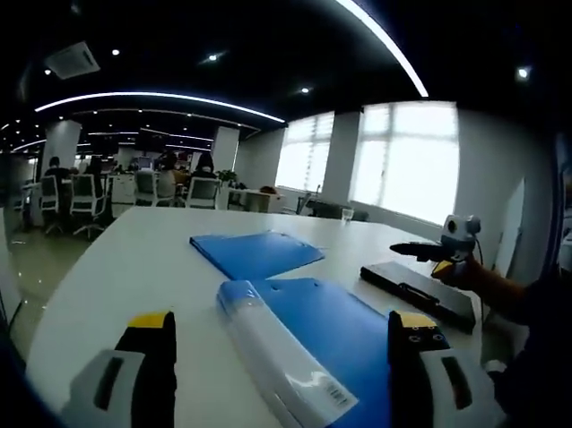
**Distance, the black folder seen at (x=420, y=291) to pixel (x=377, y=116)?**
approximately 125.7in

**Checking: how far is the white table seen at (x=133, y=260) from my camera right now?**
approximately 11.7in

**What is the direct line distance between pixel (x=370, y=350) and the white table seen at (x=133, y=260)?**
approximately 18.0in

**How far is the black folder seen at (x=420, y=291) from where the picture was taken?**
approximately 13.2in

**How far away from the viewer does pixel (x=368, y=149) sit?**
approximately 111.1in

**Pixel (x=377, y=116) vs pixel (x=242, y=160): is the first one nearer the camera?**
yes

**what is distance of pixel (x=370, y=350) to the camera**
approximately 6.7in

